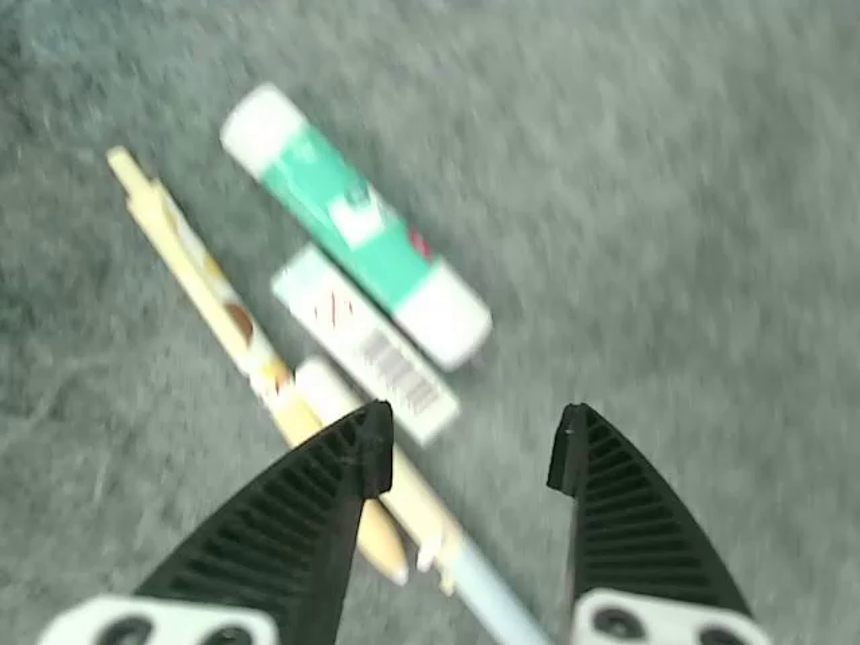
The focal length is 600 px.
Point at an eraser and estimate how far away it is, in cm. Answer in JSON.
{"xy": [360, 343], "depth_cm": 16.6}
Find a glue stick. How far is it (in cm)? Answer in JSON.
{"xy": [352, 222], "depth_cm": 15.9}
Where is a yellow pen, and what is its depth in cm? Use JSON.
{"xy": [217, 288], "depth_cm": 16.7}
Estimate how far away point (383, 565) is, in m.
0.19
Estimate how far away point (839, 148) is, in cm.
18.4
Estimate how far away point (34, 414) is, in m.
0.18
